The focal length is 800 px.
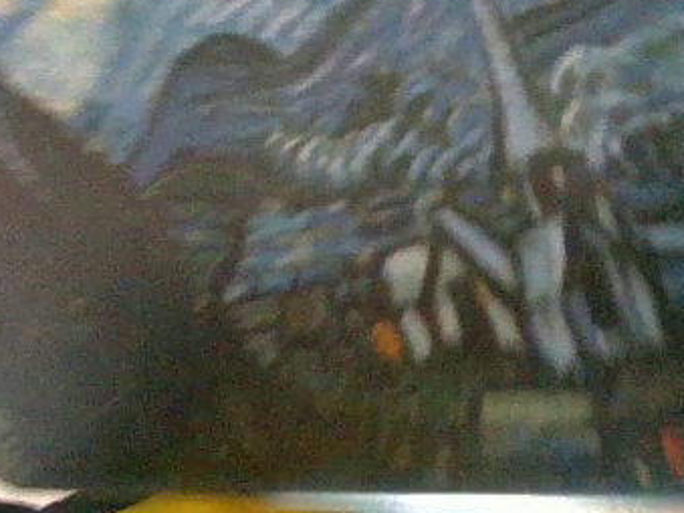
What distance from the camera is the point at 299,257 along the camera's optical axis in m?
0.063

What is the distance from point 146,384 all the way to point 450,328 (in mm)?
36

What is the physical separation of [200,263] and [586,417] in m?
0.035

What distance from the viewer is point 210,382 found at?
0.242 feet

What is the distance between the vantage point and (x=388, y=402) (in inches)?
2.44

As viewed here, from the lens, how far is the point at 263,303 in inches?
2.63

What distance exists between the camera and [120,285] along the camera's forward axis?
0.077m

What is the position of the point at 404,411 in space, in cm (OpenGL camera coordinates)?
(0.5, -1.2, -6.1)

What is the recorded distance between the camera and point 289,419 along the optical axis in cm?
6.9

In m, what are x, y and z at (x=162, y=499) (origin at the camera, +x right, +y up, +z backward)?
(-0.027, -0.037, -0.119)

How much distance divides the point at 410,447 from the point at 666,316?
23 millimetres

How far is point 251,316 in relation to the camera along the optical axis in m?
0.068

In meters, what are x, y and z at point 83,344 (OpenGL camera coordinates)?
(-0.027, -0.009, -0.083)

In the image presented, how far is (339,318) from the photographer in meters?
0.062

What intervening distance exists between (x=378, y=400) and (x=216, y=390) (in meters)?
0.018

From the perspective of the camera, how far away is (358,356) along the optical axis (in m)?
0.063
